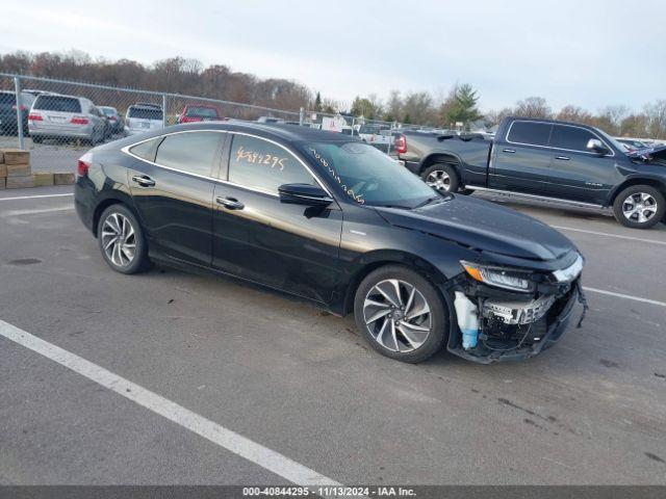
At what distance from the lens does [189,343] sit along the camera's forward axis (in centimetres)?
402

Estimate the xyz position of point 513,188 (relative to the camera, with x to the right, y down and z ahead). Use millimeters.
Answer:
(3696, -1246, 11156)

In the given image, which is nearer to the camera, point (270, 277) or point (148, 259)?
point (270, 277)

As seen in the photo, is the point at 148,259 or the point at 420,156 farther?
the point at 420,156

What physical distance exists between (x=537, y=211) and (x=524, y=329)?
8.84 metres

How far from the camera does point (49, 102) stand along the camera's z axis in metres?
16.5

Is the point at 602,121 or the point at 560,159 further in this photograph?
the point at 602,121

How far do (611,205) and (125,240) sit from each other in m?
9.19

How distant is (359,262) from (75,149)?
527 inches

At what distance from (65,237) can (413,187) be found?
4358 mm

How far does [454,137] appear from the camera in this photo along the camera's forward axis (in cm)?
1153

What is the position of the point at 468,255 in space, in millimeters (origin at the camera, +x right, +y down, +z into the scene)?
(910, 38, 3652)

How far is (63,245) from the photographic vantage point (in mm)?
6285

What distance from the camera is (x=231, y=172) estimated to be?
4.67 meters

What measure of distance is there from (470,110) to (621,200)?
204ft

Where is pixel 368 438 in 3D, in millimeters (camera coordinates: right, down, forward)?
(199, 1045, 3016)

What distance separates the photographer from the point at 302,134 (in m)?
4.80

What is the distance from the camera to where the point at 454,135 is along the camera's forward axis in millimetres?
11500

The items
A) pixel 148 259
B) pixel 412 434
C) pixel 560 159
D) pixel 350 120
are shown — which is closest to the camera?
pixel 412 434

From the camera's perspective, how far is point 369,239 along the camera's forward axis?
13.0ft

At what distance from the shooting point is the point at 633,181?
10.4 meters

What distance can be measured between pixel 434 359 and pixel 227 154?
244cm

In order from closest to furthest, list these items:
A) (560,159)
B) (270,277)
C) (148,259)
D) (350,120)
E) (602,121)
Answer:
(270,277), (148,259), (560,159), (350,120), (602,121)
